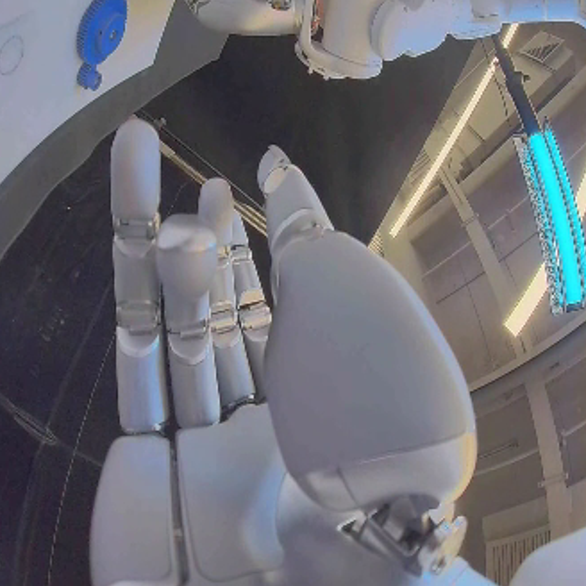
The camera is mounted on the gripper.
Question: From where this photo was taken, how far away is the spot at [472, 374]?
Answer: 1.99 m

Question: How far off is the spot at [231, 72] from whoever took this picture?
Answer: 0.87 m

Question: Is the spot at [477, 143] in front of the spot at [392, 159], as seen from the camera? Return a boolean.
Answer: false

Question: The spot at [358, 200] — depth?
Answer: 1.34 m

Question: Give me the depth of the spot at [406, 149].
Answer: 1.23 m

Question: distance from the spot at [406, 149] to the spot at [472, 374]?
Answer: 1.93 m

Question: What is the depth value of the spot at [199, 83]?
Answer: 0.87 m

Question: how far the spot at [199, 83] from the spot at [392, 159]
Answer: 1.10 m

